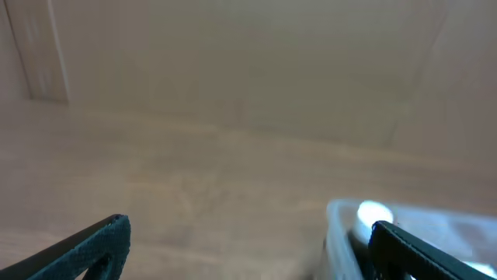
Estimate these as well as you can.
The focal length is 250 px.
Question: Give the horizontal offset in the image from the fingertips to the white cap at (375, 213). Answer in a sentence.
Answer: Compared with the fingertips, the white cap at (375, 213) sits off to the side by 4.4in to the right.

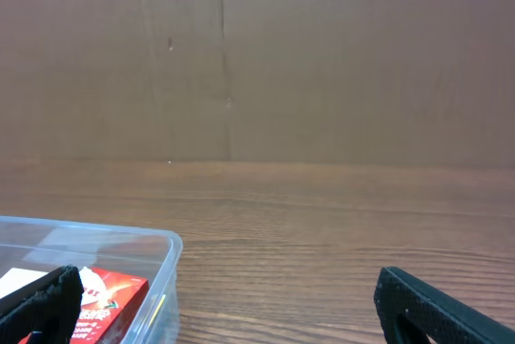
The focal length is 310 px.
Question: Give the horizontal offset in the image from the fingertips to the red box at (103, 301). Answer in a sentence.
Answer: Compared with the fingertips, the red box at (103, 301) sits off to the side by 3.8in to the left.

